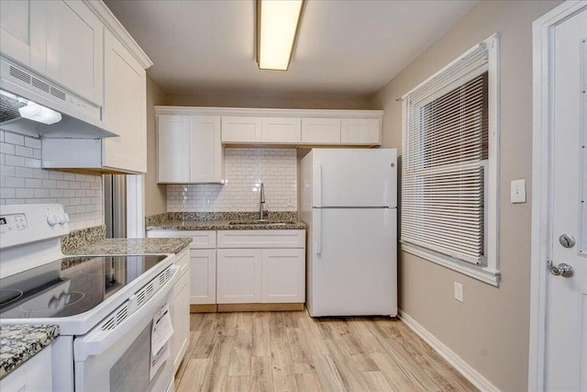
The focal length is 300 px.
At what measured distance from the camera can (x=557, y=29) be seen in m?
1.36

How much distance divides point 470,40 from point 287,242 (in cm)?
217

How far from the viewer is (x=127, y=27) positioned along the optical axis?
2.11 metres

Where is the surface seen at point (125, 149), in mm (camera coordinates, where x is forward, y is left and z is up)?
(1792, 1006, 280)

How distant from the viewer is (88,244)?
192 centimetres

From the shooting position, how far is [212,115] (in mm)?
3176

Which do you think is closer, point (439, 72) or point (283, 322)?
point (439, 72)

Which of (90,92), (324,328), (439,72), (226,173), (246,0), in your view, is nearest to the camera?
(90,92)

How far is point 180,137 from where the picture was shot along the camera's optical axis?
3131 millimetres

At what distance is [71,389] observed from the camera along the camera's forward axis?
774 millimetres

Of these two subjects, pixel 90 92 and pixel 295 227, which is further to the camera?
pixel 295 227

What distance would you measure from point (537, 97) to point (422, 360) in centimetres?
180

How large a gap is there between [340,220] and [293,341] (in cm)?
110

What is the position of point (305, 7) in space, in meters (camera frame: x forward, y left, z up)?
(1.91, -0.08, 1.20)

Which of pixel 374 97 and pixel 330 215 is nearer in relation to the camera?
pixel 330 215

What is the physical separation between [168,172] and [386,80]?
247cm

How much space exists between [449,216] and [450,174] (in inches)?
11.5

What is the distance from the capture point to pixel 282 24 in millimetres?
1928

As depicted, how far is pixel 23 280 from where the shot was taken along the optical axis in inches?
46.4

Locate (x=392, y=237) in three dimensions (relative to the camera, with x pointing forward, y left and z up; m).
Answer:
(2.82, -0.93, -0.39)

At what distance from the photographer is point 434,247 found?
2268mm

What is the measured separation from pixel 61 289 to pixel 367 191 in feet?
7.64

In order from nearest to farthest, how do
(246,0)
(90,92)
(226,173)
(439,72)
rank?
(90,92)
(246,0)
(439,72)
(226,173)
